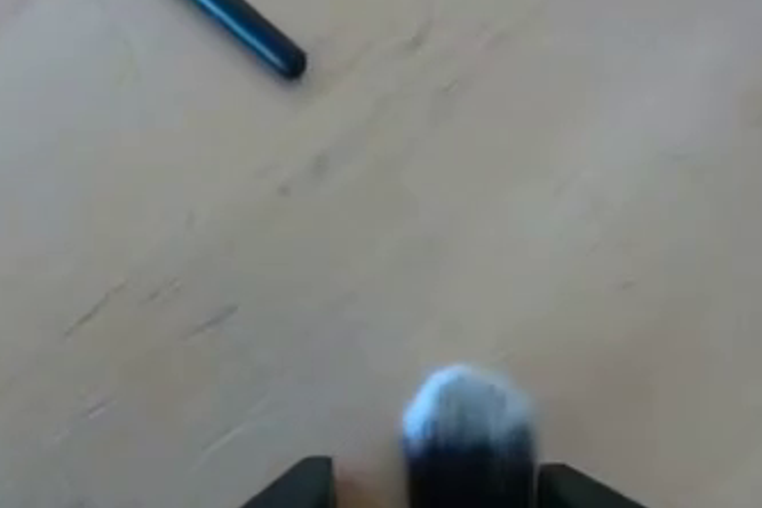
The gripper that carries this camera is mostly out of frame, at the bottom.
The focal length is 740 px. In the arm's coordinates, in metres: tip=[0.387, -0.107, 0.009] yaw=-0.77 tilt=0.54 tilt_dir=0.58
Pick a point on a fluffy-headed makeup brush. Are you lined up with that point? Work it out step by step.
Fluffy-headed makeup brush: at (470, 454)
Spot straight below the gripper: (441, 492)
Offset right in the picture ~ 0.002 m
Offset up in the picture ~ 0.006 m
Picture right, in the arm's axes = (cos(yaw), sin(yaw)) = (cos(-0.77), sin(-0.77)) = (0.718, -0.696)
Picture up, in the arm's axes = (-sin(yaw), cos(yaw)) = (0.696, 0.718)
Move = offset right * picture right + offset up * picture up = 0.002 * (0.718, -0.696) + 0.006 * (0.696, 0.718) = (0.006, 0.003) m
New position = tip + move = (0.387, -0.107) + (0.006, 0.003) = (0.393, -0.104) m
Length of the move = sqrt(0.006**2 + 0.003**2) = 0.007 m
Lined up (within 0.02 m)? 0.007 < 0.02, so yes
